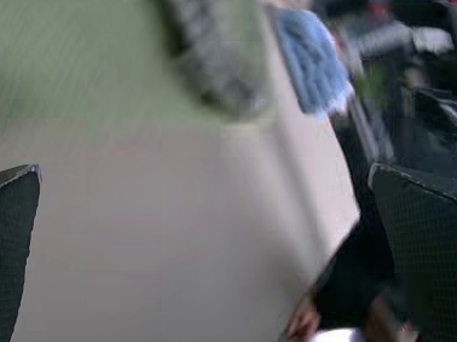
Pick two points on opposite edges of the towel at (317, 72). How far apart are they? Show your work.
Real span ≈ 13.9 cm
Edge pixels: (297, 11), (331, 112)
Span in pixels = √((331 - 297)² + (112 - 11)²) = 107 px
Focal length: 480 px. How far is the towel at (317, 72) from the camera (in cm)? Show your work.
Depth = focal length · real span / span in pixels = 480 · 13.9 / 107 = 62.4 cm
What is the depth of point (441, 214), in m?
0.076
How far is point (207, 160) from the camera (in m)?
0.243
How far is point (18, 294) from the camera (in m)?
0.086
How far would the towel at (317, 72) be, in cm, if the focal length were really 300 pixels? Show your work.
Depth = focal length · real span / span in pixels = 300 · 13.9 / 107 = 39.0 cm
